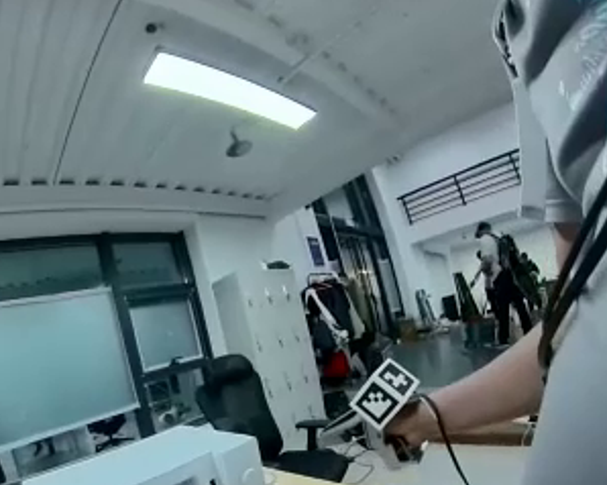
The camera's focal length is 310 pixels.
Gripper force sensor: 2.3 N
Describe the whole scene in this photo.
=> The view is tilted and shows a bright indoor room with a white ceiling, dark-framed windows, white lockers and a rack of hanging clothes. A person in a grey top stands close on the right, with an arm reaching toward a device bearing a black and white square marker. A white boxy object and a black chair are in the lower left, and someone in dark trousers is standing in the background.
Depth of the surface at 170,157 from the viewer? I need it in m.
=> 2.79 metres
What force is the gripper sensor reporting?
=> 2.3 N
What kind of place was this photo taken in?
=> An indoor office or workshop space
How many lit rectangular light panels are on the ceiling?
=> One
Judging from the image, how far is the microwave @ 137,481 from the surface at 62,204? I need it in m.
=> 2.86 metres
Is the microwave @ 137,481 nearer than 0.2 metres to the camera or not?
=> no
Which one is closer to the lens, the surface at 62,204 or the surface at 41,408, in this image?
=> the surface at 41,408
